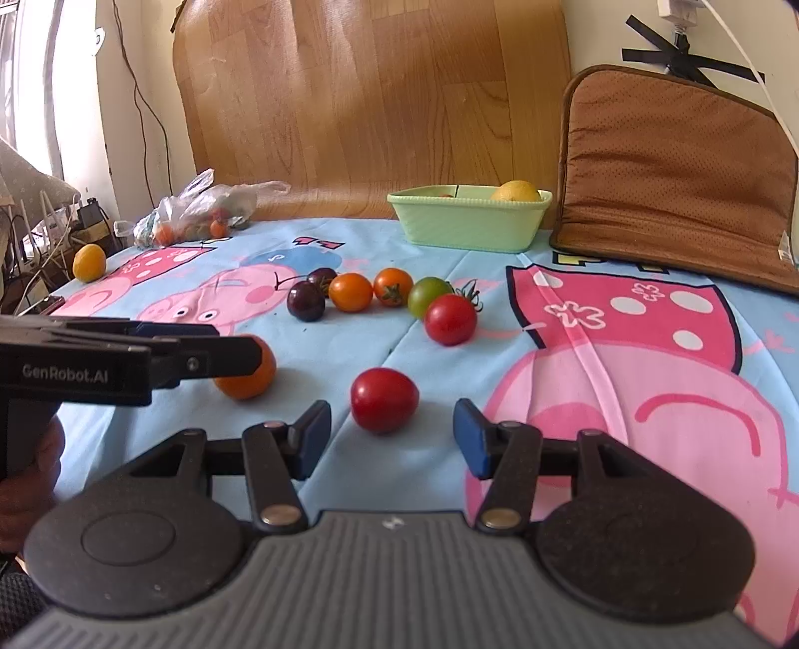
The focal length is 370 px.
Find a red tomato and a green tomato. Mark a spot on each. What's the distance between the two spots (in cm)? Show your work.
Red tomato: pixel (384, 397), depth ≈ 15.2 cm
Green tomato: pixel (425, 289), depth ≈ 23.6 cm
Offset across the image ≈ 5.7 cm
Depth offset = 23.6 − 15.2 = 8.4 cm
Distance = √(offset across the image² + depth offset²) = √(5.7² + 8.4²) = 10.2 cm
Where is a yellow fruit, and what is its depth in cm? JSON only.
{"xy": [514, 190], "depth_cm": 39.9}
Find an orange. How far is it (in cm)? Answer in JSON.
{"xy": [239, 388], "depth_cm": 18.2}
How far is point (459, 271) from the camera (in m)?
0.313
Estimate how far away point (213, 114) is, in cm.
61.5
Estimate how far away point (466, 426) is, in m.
0.114
